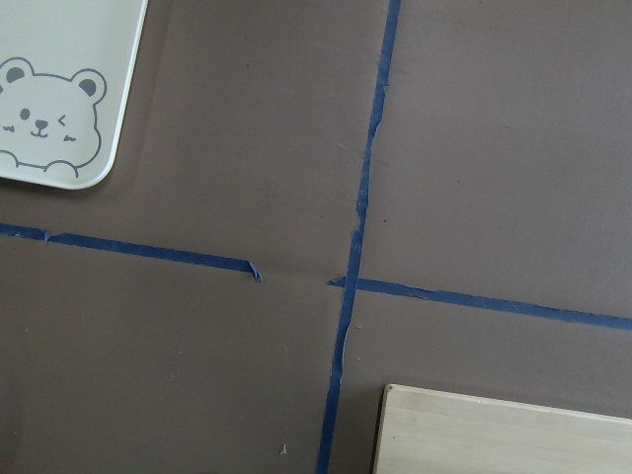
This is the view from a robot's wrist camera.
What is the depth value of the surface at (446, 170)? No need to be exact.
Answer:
Close to 40 centimeters.
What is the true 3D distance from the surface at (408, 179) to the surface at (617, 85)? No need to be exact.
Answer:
About 21 centimeters apart.
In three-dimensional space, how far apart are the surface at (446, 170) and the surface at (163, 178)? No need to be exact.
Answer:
~25 centimeters
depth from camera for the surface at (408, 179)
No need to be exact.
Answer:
Somewhere near 40 centimeters.
